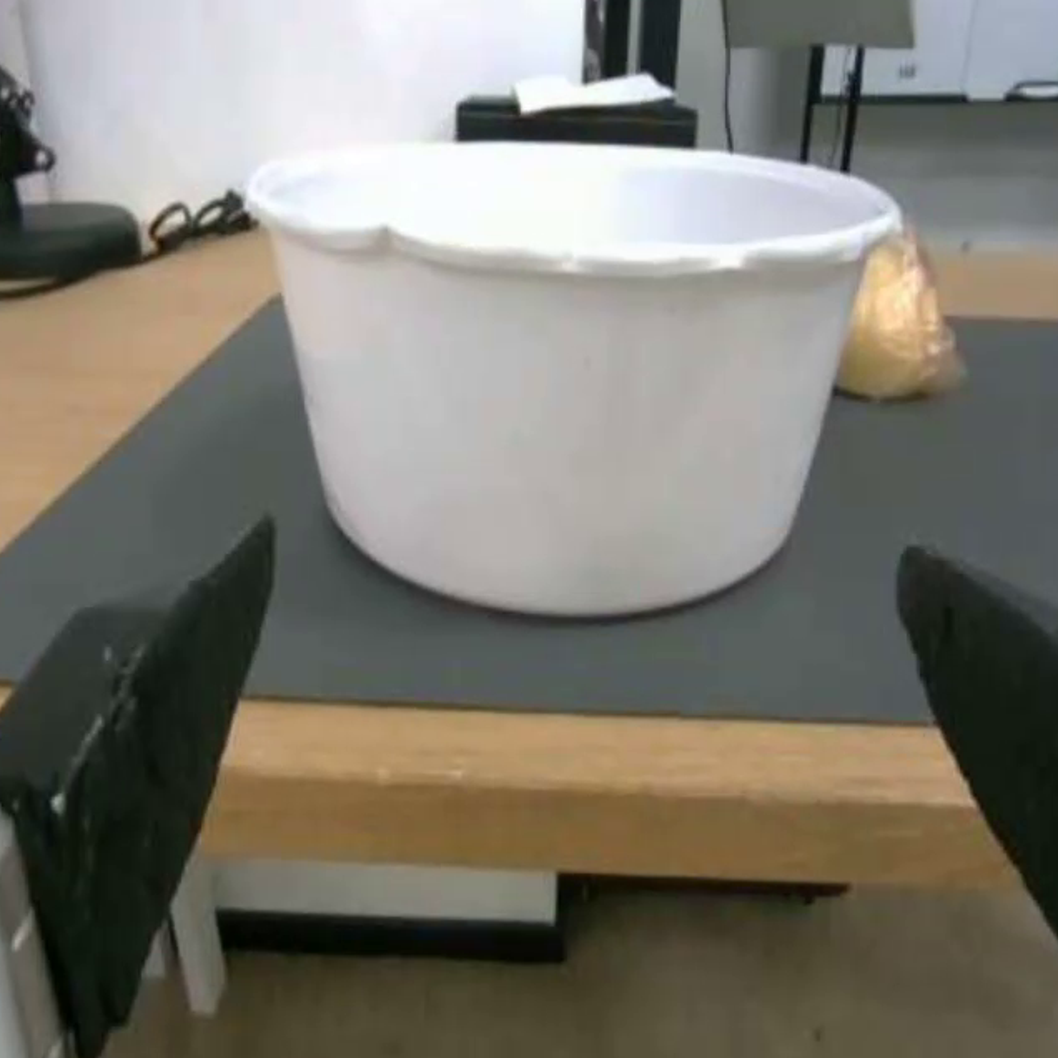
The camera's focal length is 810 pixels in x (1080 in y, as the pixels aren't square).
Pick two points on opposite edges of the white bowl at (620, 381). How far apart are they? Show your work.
True size ≈ 18.0 cm
Edges: (299, 371), (831, 388)
Size in the image = √((831 - 299)² + (388 - 371)²) = 532 px
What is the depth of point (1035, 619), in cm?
9.7
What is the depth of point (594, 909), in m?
1.210
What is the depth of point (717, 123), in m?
2.831
